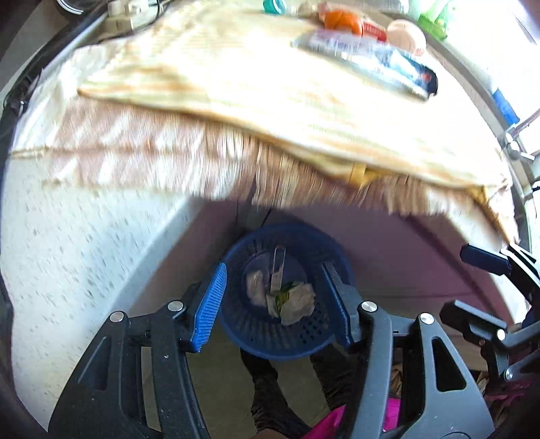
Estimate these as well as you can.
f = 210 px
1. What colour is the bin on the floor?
The bin is dark blue.
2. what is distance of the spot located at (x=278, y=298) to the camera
19.8 inches
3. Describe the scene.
A cloth-covered table with several small items near its far edge fills the upper part of the view. Below the table edge, a round blue bin with some litter in it stands on the floor, near someone's dark-clothed legs. Black and blue gripper parts reach in from the bottom and right.
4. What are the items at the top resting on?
They are on a table covered with a patterned cloth.
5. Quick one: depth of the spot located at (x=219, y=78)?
4.5 inches
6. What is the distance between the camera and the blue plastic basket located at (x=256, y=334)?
15.2 inches
